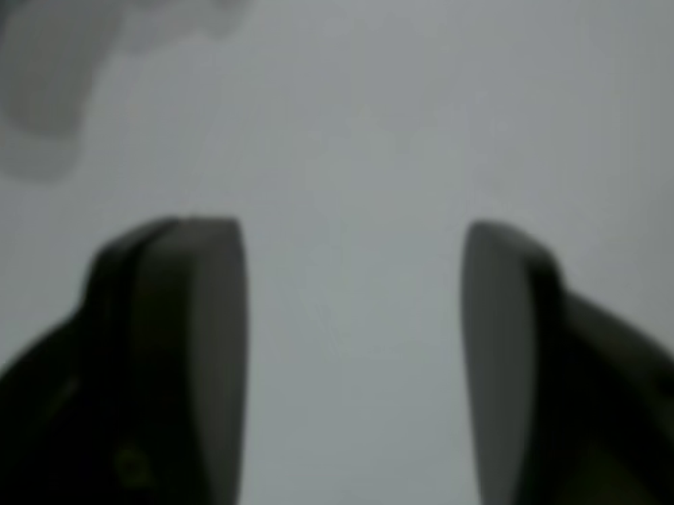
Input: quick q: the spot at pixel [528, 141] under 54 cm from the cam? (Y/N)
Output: Y
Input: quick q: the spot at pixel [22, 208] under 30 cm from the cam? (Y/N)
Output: Y
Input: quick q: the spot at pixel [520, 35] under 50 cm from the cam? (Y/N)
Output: Y
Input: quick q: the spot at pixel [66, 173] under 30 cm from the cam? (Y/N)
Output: Y
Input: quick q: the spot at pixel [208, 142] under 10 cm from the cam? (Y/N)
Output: N
